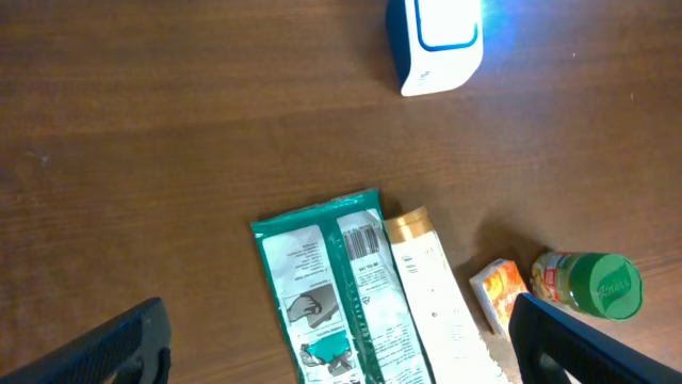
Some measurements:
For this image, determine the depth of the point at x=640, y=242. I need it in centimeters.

46.9 centimetres.

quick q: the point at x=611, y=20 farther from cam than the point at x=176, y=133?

Yes.

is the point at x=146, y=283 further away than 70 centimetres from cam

No.

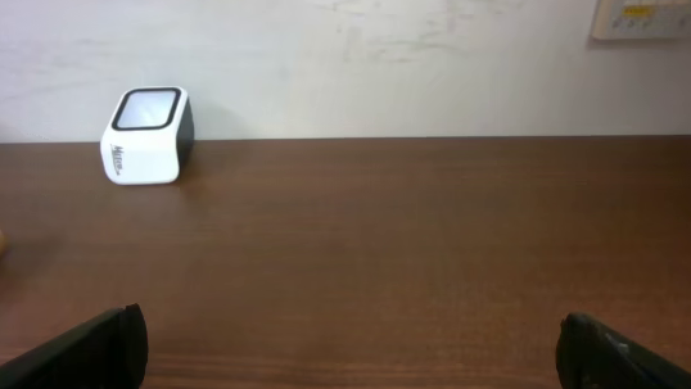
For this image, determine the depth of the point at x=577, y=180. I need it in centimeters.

51.0 centimetres.

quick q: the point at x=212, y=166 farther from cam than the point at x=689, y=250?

Yes.

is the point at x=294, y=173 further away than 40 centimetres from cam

Yes.

